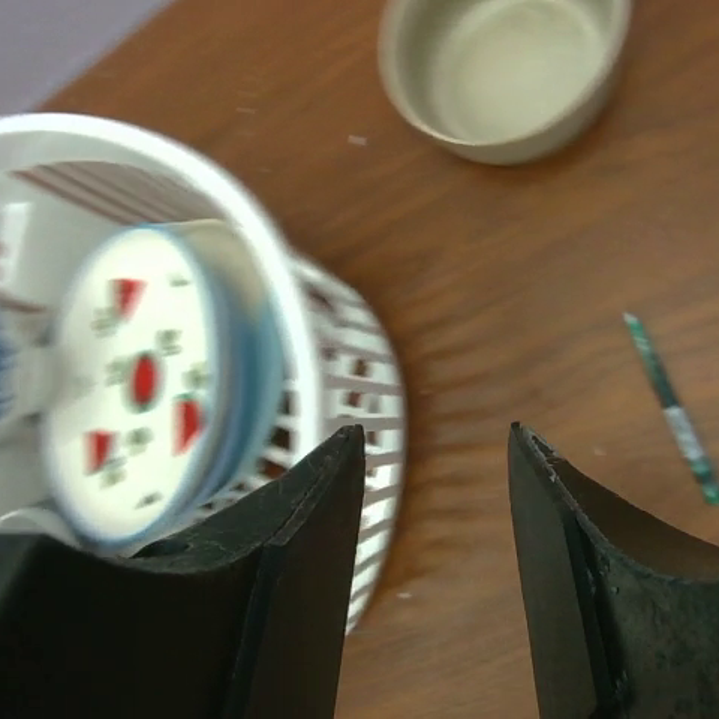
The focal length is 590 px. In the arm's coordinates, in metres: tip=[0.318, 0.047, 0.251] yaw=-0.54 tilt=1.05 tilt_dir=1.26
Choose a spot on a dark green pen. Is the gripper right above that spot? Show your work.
Dark green pen: at (677, 420)
Where the gripper would land: (575, 441)
Gap right in the picture ≈ 0.060 m
Gap up in the picture ≈ 0.011 m
Picture right, in the arm's axes = (cos(yaw), sin(yaw)) = (cos(-0.54), sin(-0.54)) = (0.858, -0.514)
Picture up, in the arm's axes = (-sin(yaw), cos(yaw)) = (0.514, 0.858)
Move = gap right × picture right + gap up × picture up = 0.060 × (0.858, -0.514) + 0.011 × (0.514, 0.858) = (0.057, -0.021) m
Target = tip + move = (0.318, 0.047) + (0.057, -0.021) = (0.375, 0.026) m
Length of the move = √(0.057² + (-0.021)²) = 0.061 m
Lined up (within 0.02 m)? 0.061 ≥ 0.02, so no
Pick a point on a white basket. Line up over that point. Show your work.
White basket: at (35, 180)
Where the gripper would land: (575, 441)
Gap right in the picture ≈ -0.329 m
Gap up in the picture ≈ 0.171 m
Picture right, in the arm's axes = (cos(yaw), sin(yaw)) = (cos(-0.54), sin(-0.54)) = (0.858, -0.514)
Picture up, in the arm's axes = (-sin(yaw), cos(yaw)) = (0.514, 0.858)
Move = gap right × picture right + gap up × picture up = -0.329 × (0.858, -0.514) + 0.171 × (0.514, 0.858) = (-0.194, 0.316) m
Target = tip + move = (0.318, 0.047) + (-0.194, 0.316) = (0.124, 0.363) m
Length of the move = √((-0.194)² + 0.316²) = 0.371 m
Lined up already (within 0.02 m)? 0.371 ≥ 0.02, so no
